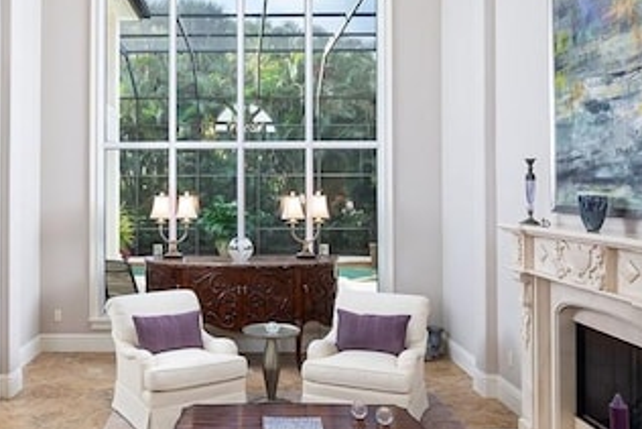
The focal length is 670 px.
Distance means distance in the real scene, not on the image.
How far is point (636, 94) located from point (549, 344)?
1.59 meters

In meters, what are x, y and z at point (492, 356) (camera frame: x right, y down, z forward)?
(1.27, 1.07, 5.26)

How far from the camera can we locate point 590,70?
3.77 m

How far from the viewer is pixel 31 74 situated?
18.8ft

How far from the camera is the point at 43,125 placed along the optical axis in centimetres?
605

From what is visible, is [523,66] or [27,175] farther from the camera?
[27,175]

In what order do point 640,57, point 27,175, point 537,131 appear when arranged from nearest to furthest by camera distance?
1. point 640,57
2. point 537,131
3. point 27,175

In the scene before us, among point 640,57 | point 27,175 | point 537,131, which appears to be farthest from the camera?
point 27,175

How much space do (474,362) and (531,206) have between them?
167 cm

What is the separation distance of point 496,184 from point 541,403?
1677 millimetres

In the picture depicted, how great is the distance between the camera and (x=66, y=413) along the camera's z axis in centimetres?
449

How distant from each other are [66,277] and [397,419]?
383 cm

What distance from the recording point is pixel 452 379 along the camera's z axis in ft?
18.5

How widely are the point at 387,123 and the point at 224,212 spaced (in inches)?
69.7

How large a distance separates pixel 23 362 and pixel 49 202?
59.3 inches

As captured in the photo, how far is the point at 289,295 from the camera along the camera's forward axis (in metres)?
5.77

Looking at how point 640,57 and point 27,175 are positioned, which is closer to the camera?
point 640,57

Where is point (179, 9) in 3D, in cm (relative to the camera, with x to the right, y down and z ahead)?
(-138, -199, 637)

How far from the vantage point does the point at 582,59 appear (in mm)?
3861

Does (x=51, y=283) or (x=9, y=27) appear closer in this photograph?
(x=9, y=27)

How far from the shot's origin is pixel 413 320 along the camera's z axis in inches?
183

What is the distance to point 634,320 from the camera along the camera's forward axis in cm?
328

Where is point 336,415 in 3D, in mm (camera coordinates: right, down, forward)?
(68, 1062, 3577)
